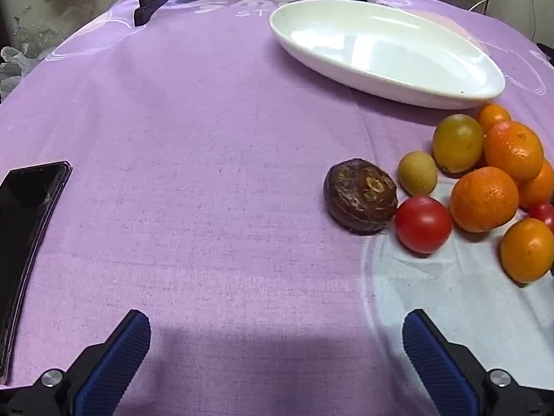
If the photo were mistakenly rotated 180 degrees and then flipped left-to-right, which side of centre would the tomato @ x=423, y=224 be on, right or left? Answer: right
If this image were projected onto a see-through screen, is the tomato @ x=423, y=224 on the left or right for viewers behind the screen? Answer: left
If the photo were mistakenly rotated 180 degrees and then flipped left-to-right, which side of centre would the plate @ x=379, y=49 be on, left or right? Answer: right
